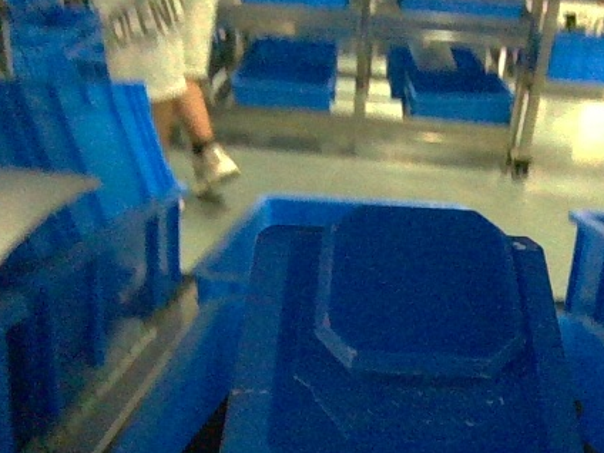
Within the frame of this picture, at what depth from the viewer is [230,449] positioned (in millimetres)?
60

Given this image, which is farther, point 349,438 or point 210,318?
point 210,318

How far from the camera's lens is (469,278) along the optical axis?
0.222 ft

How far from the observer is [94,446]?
49.4 cm

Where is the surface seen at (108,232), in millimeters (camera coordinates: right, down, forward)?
(-206, 8, 632)

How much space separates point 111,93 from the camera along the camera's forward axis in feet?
2.421

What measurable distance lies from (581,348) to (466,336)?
1.488 feet

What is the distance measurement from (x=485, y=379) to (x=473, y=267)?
0.014 m

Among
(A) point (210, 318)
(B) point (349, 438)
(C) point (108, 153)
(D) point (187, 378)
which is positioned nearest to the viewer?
(B) point (349, 438)

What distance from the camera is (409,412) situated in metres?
0.060

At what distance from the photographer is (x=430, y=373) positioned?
0.062 metres

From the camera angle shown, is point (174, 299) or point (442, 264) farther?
point (174, 299)

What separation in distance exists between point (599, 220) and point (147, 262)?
0.652 metres

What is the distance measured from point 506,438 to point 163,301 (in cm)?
78.1

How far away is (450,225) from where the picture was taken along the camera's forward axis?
73mm

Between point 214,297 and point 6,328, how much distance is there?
15.2cm

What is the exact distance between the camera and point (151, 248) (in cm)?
77.9

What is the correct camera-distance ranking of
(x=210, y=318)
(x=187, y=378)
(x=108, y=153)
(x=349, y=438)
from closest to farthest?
(x=349, y=438)
(x=187, y=378)
(x=210, y=318)
(x=108, y=153)

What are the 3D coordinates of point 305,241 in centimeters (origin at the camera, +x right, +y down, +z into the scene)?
(0.0, 0.2, 7.4)

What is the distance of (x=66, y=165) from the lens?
23.98 inches

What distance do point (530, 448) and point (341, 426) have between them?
0.066 feet

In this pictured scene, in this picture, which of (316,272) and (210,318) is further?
(210,318)

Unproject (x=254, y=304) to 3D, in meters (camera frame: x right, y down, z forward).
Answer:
(-0.006, 0.009, 0.069)
